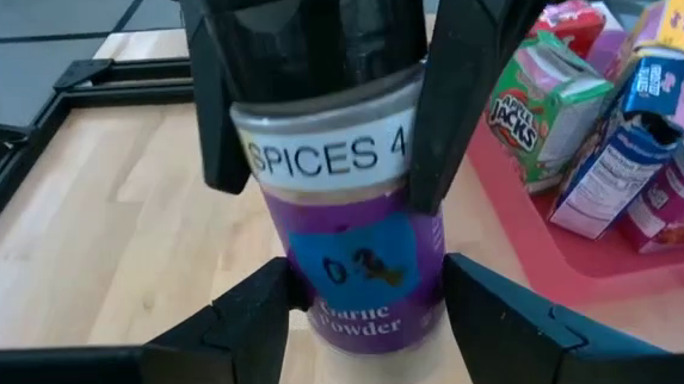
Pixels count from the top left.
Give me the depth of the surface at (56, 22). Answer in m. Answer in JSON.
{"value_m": 2.698}
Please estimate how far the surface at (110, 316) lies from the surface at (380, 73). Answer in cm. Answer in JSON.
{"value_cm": 32.7}
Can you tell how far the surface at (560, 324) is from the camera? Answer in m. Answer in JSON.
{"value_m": 0.066}
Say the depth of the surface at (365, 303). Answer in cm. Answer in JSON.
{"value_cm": 9.2}
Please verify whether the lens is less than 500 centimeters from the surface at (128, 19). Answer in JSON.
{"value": true}
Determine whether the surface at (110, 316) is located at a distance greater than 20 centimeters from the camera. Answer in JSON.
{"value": true}
